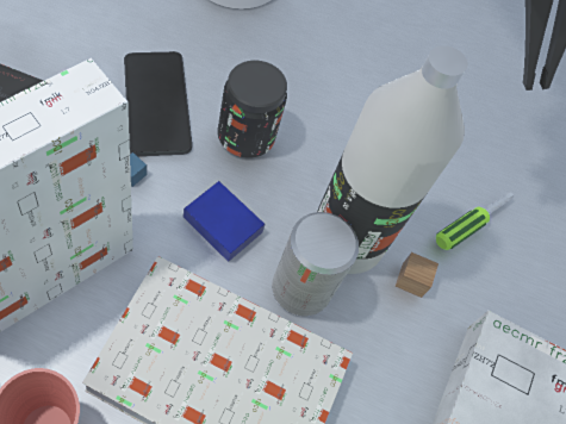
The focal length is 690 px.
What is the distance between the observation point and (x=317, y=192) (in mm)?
839

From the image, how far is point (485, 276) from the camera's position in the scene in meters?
0.82

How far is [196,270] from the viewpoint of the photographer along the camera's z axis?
0.76 meters

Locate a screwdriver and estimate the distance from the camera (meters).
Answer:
(468, 224), 0.826 meters

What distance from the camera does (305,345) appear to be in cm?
71.1

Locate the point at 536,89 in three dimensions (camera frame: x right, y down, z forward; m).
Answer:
(0.338, -0.165, 0.976)

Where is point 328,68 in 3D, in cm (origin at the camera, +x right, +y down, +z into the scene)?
(6.0, -19.3, 93.6)

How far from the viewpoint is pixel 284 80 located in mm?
777

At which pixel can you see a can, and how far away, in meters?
(313,263), 0.656 meters

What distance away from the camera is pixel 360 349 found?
29.71 inches

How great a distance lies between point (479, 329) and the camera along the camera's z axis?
740 millimetres

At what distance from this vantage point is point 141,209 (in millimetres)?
788
